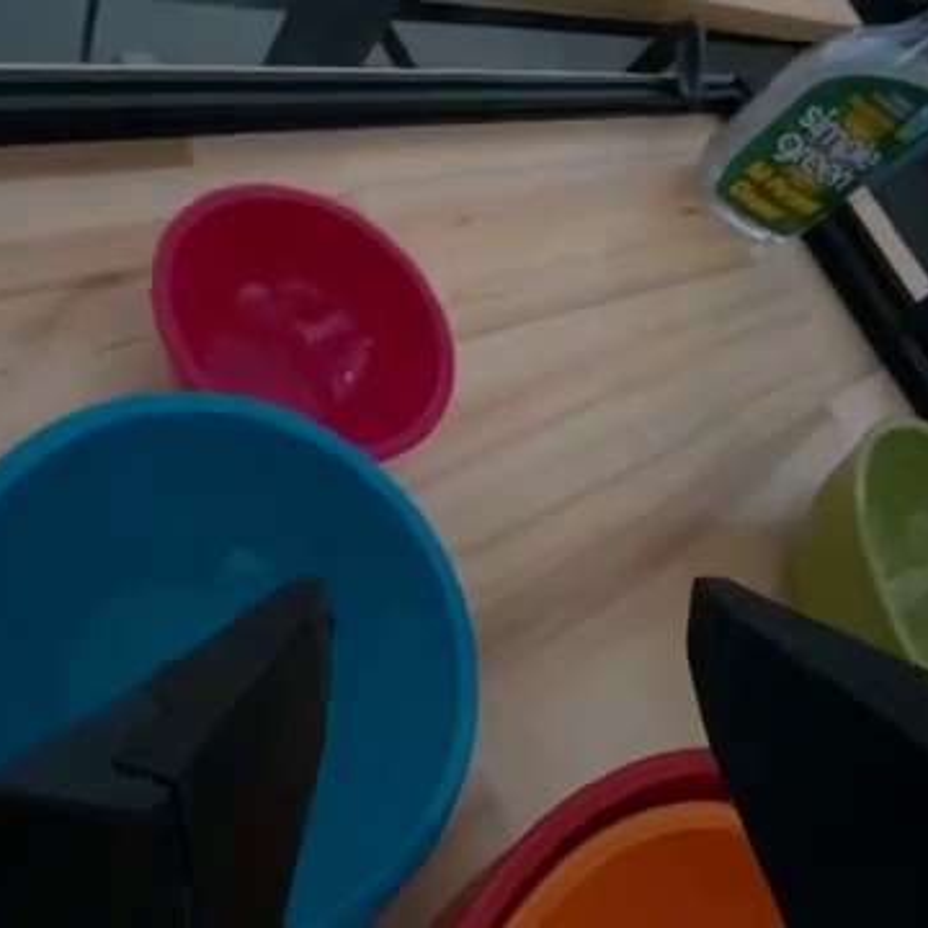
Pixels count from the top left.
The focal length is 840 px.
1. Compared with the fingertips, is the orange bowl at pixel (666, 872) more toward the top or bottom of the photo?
The orange bowl at pixel (666, 872) is nearer the bottom of the photo than the fingertips.
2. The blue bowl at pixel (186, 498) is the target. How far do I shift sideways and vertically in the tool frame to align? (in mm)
You'd move 93 mm left and 42 mm down.
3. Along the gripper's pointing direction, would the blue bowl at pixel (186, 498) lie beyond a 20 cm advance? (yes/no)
No
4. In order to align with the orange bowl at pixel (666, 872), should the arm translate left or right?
right
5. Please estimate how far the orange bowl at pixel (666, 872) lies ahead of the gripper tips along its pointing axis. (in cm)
Something like 9 cm.
